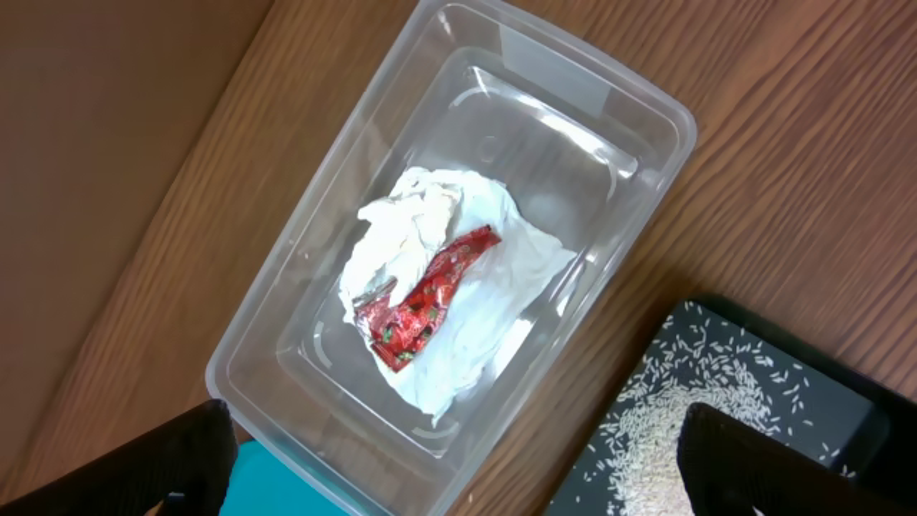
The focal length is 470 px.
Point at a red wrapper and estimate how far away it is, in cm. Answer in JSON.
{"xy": [429, 287], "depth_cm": 35.6}
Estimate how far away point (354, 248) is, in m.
0.390
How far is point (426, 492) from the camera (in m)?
0.394
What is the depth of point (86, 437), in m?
0.467
